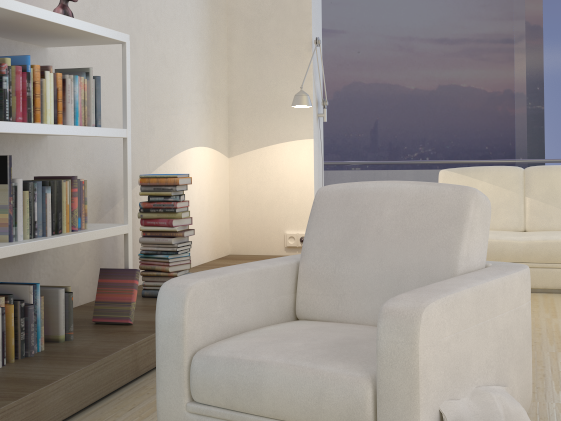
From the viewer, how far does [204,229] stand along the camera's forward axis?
21.8 feet

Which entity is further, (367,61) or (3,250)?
(367,61)

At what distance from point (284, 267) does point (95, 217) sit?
2137 mm

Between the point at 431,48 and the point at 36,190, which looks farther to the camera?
the point at 431,48

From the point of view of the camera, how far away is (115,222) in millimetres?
5223

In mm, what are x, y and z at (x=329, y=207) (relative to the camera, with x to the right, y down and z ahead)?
(175, -12, 3161)

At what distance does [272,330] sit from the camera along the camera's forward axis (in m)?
2.90

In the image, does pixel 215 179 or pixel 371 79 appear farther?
pixel 371 79

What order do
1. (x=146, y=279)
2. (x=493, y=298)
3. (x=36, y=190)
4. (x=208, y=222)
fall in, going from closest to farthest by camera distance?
(x=493, y=298) → (x=36, y=190) → (x=146, y=279) → (x=208, y=222)

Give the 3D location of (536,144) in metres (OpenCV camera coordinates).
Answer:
(2.62, -0.68, 9.03)

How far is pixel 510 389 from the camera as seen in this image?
8.99ft

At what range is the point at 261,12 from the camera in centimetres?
703

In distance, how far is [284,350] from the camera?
261 centimetres

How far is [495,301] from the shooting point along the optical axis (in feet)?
8.71

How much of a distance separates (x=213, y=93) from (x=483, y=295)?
4.53 metres

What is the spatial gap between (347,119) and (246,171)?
7.39m

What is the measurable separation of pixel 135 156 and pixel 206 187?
1273 millimetres

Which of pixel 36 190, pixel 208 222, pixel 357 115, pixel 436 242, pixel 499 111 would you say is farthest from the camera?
pixel 499 111

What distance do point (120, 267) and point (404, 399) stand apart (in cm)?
327

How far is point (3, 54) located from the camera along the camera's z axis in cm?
408

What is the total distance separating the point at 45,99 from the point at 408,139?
11.6 metres

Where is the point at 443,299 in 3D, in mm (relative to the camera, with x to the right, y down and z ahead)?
(433, 235, 2369)

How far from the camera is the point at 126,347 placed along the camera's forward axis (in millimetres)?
3751
